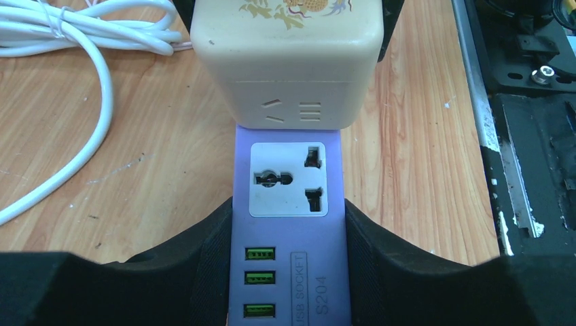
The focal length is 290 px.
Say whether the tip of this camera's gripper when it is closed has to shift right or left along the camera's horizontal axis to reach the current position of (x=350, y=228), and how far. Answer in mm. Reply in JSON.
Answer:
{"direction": "right", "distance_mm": 24}

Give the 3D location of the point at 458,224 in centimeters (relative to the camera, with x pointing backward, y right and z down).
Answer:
(-17.5, 9.9, 3.5)

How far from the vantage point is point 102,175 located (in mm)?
187

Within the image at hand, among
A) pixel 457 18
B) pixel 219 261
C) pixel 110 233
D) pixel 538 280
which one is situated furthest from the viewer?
pixel 457 18

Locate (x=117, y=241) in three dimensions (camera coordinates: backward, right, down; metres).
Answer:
(-0.169, -0.102, 0.044)

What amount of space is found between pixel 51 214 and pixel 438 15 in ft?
1.10

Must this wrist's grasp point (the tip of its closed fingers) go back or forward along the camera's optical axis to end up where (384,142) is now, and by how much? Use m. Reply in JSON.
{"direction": "forward", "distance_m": 0.051}

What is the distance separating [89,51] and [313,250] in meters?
0.21

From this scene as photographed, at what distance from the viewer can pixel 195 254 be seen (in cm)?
8.0

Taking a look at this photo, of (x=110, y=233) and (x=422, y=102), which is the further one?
(x=422, y=102)

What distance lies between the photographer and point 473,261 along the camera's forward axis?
165 millimetres

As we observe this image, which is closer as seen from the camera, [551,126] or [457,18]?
[551,126]

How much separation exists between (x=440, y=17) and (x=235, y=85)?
250 millimetres

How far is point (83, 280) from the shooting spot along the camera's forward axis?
43 millimetres

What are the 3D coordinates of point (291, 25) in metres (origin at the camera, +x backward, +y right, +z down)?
(-0.080, 0.000, -0.039)

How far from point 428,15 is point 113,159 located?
0.28 meters

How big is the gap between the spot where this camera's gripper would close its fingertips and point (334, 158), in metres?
0.03

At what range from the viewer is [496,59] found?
0.23m

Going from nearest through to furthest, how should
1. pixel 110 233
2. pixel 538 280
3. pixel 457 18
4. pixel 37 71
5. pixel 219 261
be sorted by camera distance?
pixel 538 280, pixel 219 261, pixel 110 233, pixel 37 71, pixel 457 18

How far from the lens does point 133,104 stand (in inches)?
8.39

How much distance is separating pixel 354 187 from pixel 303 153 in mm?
66

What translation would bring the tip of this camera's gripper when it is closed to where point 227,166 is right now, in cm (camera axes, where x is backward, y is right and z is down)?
(-4.2, -4.2, -1.8)

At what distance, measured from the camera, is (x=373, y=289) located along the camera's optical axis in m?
0.09

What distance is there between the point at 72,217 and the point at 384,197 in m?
0.19

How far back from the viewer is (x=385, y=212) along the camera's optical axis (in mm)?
178

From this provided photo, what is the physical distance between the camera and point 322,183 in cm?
12.9

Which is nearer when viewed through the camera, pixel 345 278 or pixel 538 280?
pixel 538 280
